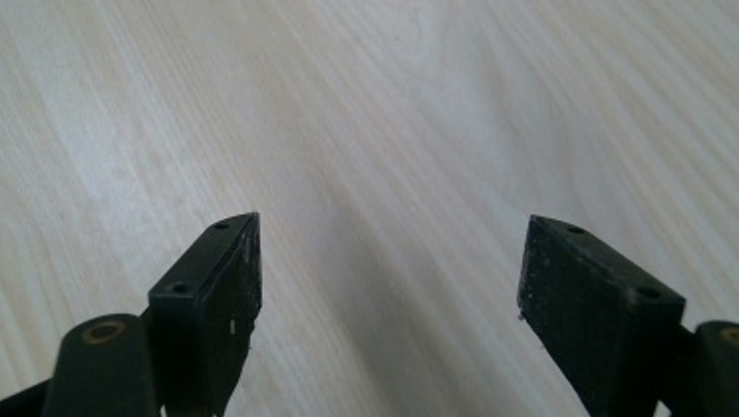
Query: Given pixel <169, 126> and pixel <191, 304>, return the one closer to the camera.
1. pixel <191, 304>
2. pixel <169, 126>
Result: 1
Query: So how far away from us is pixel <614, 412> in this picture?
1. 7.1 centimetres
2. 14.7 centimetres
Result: 1
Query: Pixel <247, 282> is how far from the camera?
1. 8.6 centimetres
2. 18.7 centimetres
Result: 1
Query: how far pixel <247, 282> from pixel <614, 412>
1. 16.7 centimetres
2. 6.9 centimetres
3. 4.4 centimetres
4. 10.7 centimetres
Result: 2
